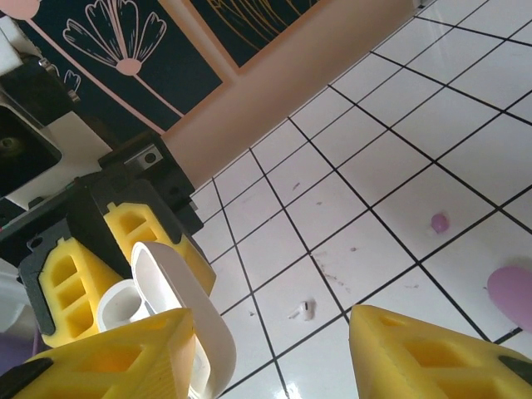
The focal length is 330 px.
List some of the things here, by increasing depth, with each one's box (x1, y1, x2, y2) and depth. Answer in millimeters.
purple oval object: [487, 266, 532, 332]; 280 mm
small purple object: [431, 212, 450, 234]; 362 mm
framed floral artwork: [0, 0, 221, 140]; 596 mm
framed floral artwork: [190, 0, 319, 66]; 616 mm

